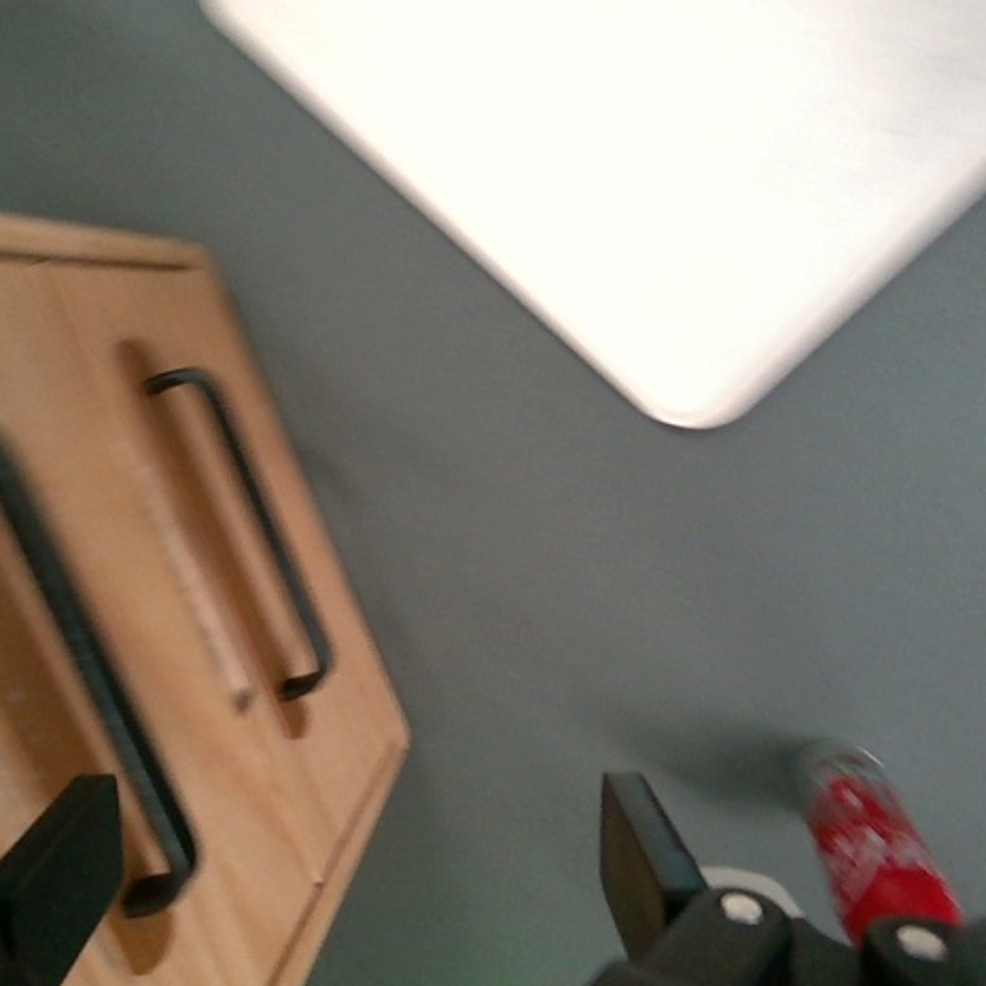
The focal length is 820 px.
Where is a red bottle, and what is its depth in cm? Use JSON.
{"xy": [885, 874], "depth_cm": 38.5}
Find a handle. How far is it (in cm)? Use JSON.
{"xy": [153, 891], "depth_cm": 26.5}
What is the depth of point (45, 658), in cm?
27.0
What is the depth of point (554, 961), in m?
0.577
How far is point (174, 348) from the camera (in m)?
0.424
